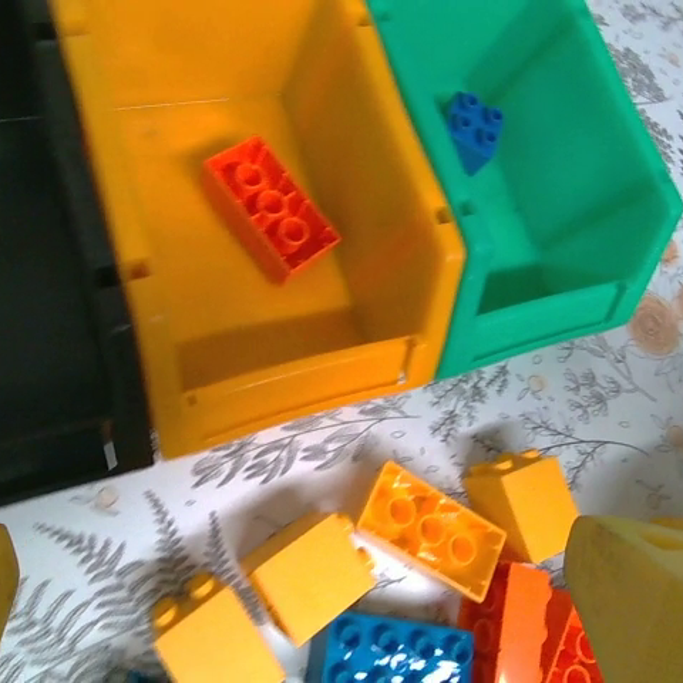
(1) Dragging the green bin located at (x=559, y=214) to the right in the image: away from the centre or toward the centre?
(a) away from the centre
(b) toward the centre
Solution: (a)
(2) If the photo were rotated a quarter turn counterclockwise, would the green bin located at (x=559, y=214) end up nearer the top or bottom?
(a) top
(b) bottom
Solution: (a)
